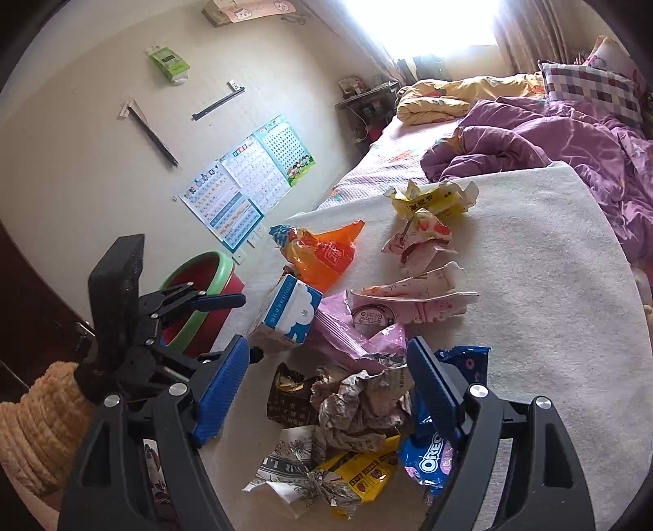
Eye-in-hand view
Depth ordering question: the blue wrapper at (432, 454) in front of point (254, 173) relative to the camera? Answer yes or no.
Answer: yes
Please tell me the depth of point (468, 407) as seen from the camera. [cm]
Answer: About 6.7 cm.
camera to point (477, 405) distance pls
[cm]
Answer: Around 6.4 cm.
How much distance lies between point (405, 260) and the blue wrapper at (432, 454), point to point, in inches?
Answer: About 7.4 in, straight-line.
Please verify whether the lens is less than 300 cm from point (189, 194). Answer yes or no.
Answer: yes
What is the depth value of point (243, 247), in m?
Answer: Depth: 1.790 m.
